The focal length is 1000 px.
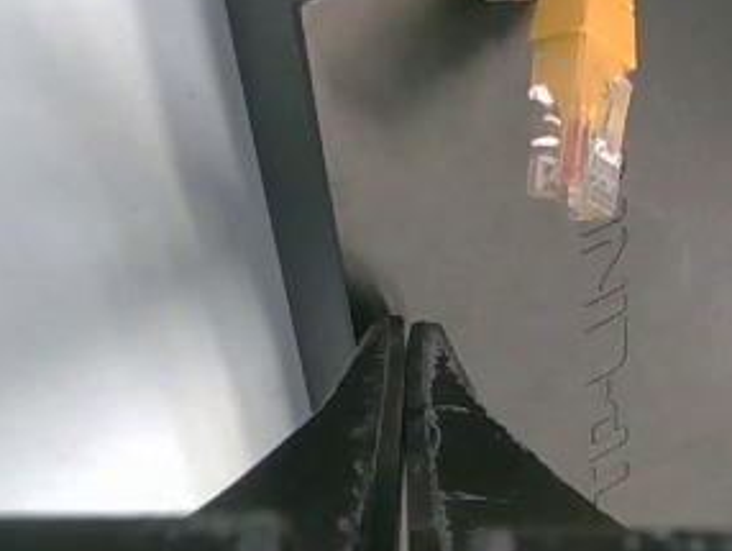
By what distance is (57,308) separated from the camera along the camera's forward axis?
0.457 ft

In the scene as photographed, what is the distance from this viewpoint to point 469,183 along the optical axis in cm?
13.8

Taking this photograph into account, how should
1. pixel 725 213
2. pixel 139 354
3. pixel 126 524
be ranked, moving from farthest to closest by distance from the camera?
1. pixel 725 213
2. pixel 139 354
3. pixel 126 524

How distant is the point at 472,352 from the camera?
0.501ft

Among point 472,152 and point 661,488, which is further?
point 661,488

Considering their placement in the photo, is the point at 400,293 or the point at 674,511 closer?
the point at 400,293

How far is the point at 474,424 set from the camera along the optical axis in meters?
0.107

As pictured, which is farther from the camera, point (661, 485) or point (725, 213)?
point (661, 485)

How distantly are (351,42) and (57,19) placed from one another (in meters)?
0.037

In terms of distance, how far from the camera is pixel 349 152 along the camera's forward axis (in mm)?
126

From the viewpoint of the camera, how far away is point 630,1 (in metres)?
0.128

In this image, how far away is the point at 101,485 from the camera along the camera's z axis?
0.508 feet

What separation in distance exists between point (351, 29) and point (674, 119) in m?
0.061

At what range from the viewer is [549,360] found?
16.2cm

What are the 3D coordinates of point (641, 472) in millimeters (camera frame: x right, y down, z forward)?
(52, 37, 189)

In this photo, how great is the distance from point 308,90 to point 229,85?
0.023 metres

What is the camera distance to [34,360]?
140 millimetres

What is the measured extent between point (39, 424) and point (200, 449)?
28 millimetres

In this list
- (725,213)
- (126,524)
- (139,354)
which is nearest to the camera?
(126,524)

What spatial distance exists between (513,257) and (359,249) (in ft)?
0.089

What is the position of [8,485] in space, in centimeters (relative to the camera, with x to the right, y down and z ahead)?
(-5.1, 3.0, 14.5)

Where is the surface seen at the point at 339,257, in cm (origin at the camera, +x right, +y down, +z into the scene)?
(-0.3, -0.2, 13.3)

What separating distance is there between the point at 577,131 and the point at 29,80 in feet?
0.223
